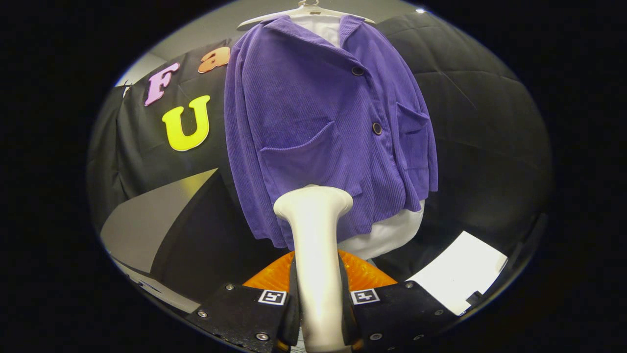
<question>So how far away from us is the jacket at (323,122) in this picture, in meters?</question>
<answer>0.234 m.</answer>
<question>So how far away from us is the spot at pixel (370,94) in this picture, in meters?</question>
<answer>0.218 m.</answer>
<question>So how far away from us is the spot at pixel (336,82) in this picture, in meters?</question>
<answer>0.209 m.</answer>
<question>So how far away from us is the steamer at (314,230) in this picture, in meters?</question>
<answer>0.129 m.</answer>
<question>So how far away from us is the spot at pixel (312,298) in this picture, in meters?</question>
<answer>0.078 m.</answer>
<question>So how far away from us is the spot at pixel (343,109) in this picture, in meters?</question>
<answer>0.230 m.</answer>
